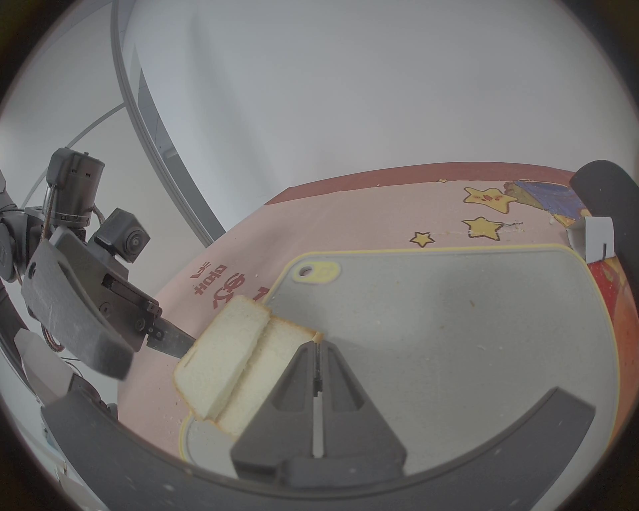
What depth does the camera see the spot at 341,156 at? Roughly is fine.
38cm

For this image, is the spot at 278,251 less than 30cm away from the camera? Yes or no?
yes

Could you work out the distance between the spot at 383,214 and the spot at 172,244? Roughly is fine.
43cm

